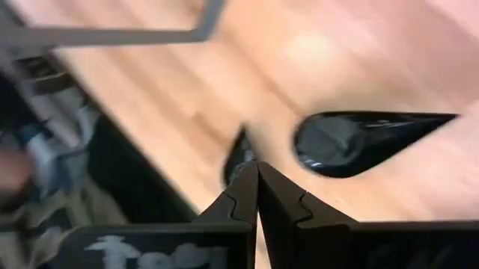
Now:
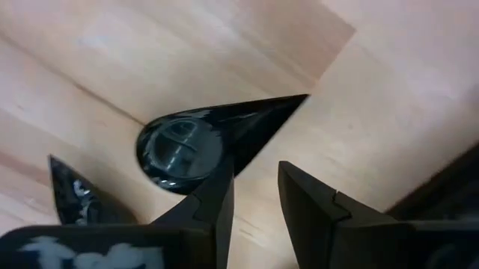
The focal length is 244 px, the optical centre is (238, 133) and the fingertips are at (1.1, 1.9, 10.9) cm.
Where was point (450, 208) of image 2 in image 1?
out of view
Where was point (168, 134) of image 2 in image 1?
[320, 127]
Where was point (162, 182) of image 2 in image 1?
[307, 161]
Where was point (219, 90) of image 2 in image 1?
[369, 100]
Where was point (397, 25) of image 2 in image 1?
out of view
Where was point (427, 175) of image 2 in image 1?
out of view
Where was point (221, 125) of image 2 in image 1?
[363, 128]
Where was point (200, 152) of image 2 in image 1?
[343, 145]
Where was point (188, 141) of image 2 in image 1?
[334, 136]
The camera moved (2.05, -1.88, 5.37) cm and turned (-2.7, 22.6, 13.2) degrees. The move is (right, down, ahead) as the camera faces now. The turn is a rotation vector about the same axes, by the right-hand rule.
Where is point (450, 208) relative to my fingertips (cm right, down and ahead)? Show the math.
In image 1: out of view, so can't triangulate
Depth ≈ 11.5 cm
Right of the camera = (x - centre x) × depth / focal length = (450 - 238) × 11.5 / 244 = 10.0 cm
Down from the camera = (y - centre y) × depth / focal length = (208 - 133) × 11.5 / 244 = 3.5 cm
Offset = (right, down, depth) - fingertips = (10.0, 3.5, 11.5) - (1.1, 1.9, 10.9) = (8.9, 1.6, 0.6) cm
Between the fingers? no
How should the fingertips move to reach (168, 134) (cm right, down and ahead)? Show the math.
In image 1: (320, 127)
Lens distortion: small
Corrected for the turn = (320, 127) rotated by (2.7, -22.6, -13.2) degrees = (217, 109)
Shift in x = 217 - 168 = 49 px
Pixels from centre = 217 - 238 = -21 px
Depth = (focal length × move right - pixels from centre × move ahead) / shift = (244 × 2.05 - (-21) × 5.37) / 49 = (500.2 - (-112.77)) / 49 = 612.97 / 49 = 12.5 cm
Right of the camera = (x - centre x) × depth / focal length = (168 - 238) × 12.5 / 244 = -3.6 cm
Down from the camera = (y - centre y) × depth / focal length = (134 - 133) × 12.5 / 244 = 0.1 cm
Offset = (right, down, depth) - fingertips = (-3.6, 0.1, 12.5) - (1.1, 1.9, 10.9) = (-4.7, -1.8, 1.6) cm
Between the fingers? no
